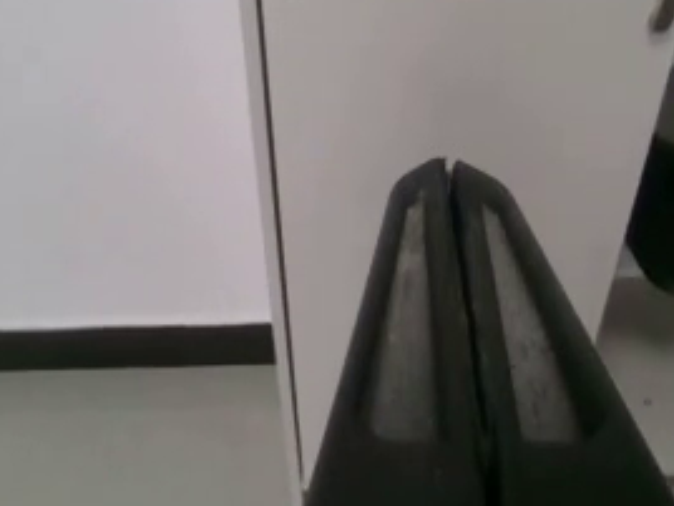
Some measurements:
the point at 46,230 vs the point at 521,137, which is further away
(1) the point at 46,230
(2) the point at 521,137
1
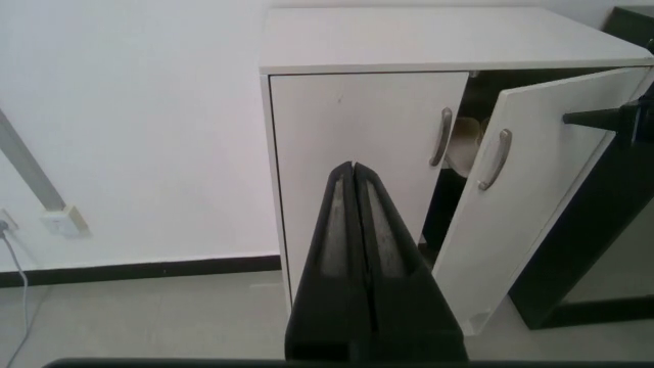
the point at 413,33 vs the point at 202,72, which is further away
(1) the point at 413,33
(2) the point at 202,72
2
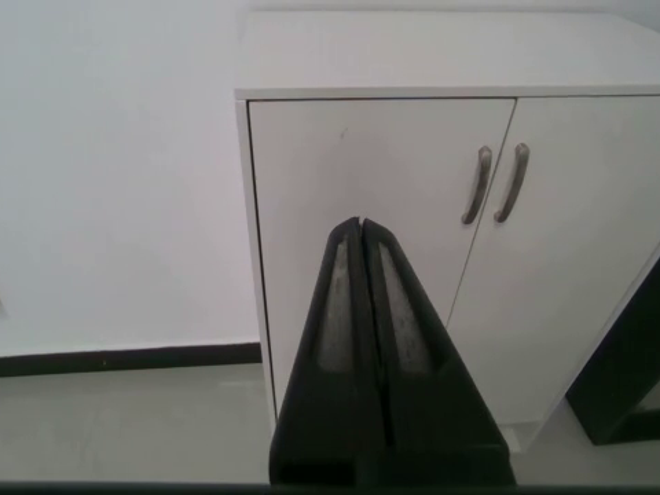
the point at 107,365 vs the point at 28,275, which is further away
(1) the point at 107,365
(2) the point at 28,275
1
